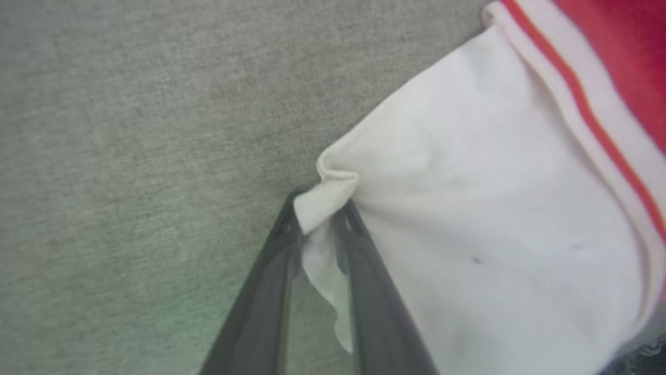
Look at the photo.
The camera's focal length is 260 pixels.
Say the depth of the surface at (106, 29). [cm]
7.7

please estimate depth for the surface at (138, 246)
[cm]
8.5

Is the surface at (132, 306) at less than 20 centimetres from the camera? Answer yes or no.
yes

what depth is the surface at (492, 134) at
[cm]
9.8

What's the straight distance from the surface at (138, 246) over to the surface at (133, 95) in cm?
5.0

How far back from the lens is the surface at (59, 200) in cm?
8.0

